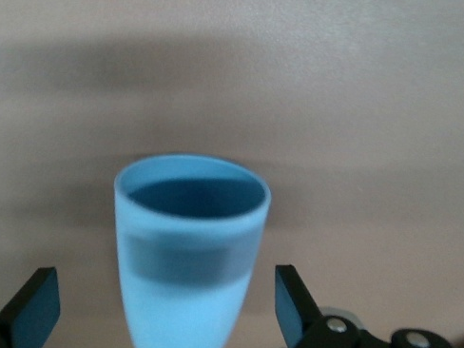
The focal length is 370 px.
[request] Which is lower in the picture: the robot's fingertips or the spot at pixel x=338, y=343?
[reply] In the picture, the spot at pixel x=338, y=343 appears lower than the robot's fingertips.
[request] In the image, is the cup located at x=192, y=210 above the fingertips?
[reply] Yes.
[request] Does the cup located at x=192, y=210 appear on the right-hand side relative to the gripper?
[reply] yes
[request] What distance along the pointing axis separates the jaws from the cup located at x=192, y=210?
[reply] That'd be 56 millimetres.
